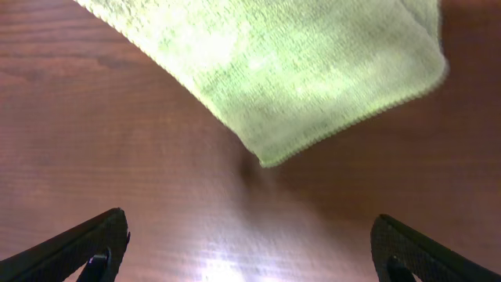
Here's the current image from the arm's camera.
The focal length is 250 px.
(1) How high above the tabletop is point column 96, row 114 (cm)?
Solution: 0.0 centimetres
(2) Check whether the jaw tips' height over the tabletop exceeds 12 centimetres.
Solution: no
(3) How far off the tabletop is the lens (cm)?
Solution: 14.8 centimetres
